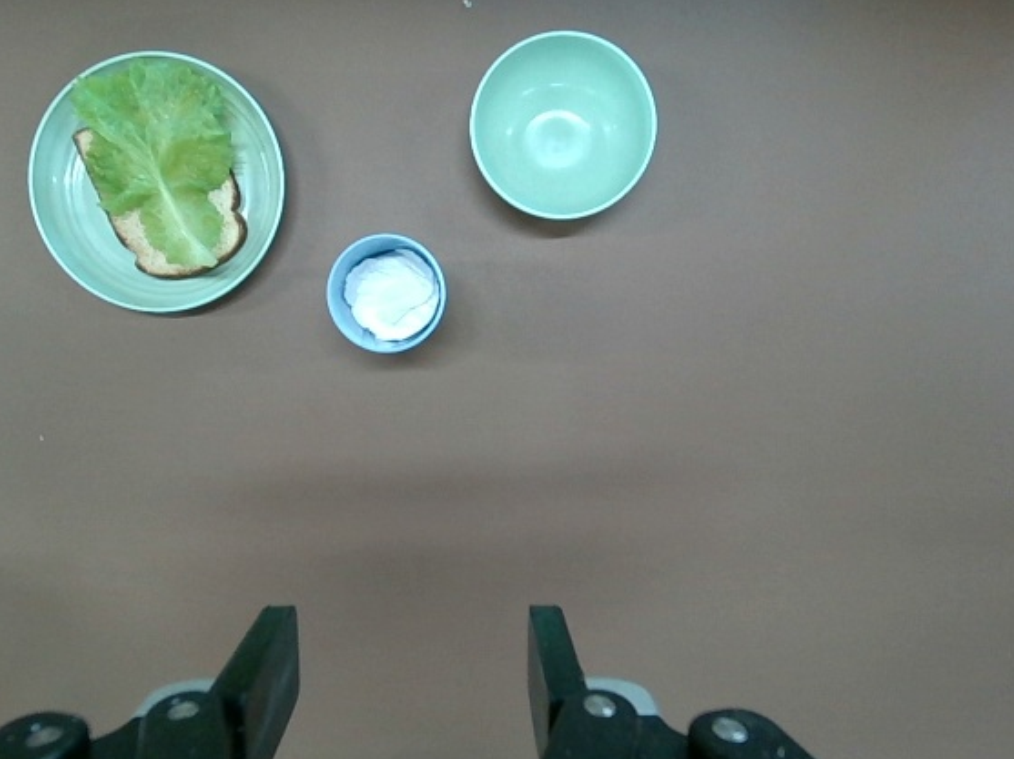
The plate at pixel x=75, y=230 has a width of 0.19 m.
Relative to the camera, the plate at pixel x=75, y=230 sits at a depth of 0.55 m.
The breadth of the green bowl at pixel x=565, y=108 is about 0.14 m.
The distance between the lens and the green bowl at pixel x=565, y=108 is 0.55 m.
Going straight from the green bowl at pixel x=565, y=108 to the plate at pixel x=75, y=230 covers 0.40 m.
